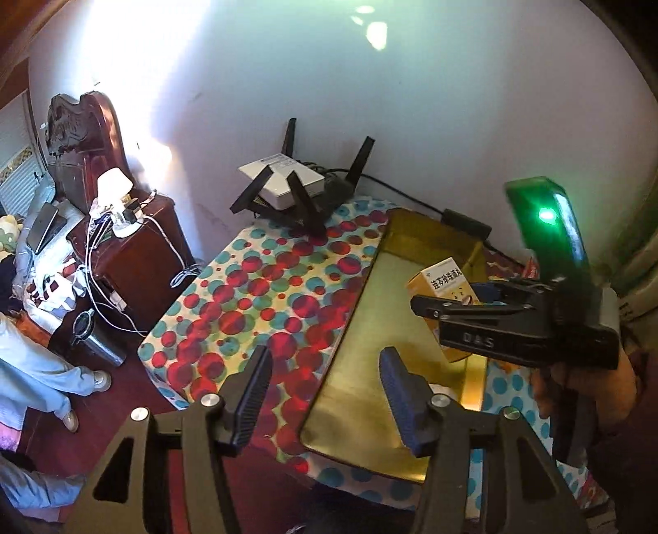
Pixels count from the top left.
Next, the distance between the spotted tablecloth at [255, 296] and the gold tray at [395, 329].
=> The actual distance between the spotted tablecloth at [255, 296] and the gold tray at [395, 329] is close to 174 mm.
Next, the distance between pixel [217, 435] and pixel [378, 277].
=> The actual distance between pixel [217, 435] and pixel [378, 277] is close to 295 mm.
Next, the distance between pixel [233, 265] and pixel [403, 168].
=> The actual distance between pixel [233, 265] and pixel [403, 168] is close to 330 mm.
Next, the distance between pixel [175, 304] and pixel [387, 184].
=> The actual distance between pixel [175, 304] and pixel [387, 184] is close to 408 mm.
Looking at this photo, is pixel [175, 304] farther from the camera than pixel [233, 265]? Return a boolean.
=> false
